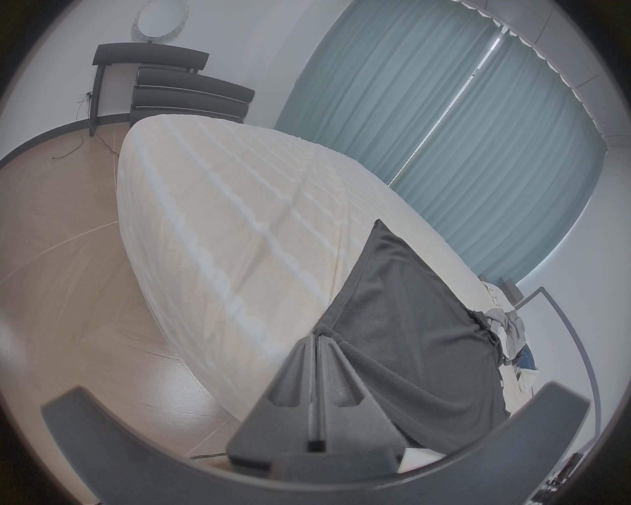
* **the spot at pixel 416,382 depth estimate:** 138 millimetres
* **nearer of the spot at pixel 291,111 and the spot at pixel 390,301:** the spot at pixel 390,301
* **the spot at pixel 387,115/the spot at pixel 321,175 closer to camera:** the spot at pixel 321,175
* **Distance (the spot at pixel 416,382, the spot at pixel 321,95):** 2336 millimetres
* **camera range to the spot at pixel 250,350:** 116 millimetres
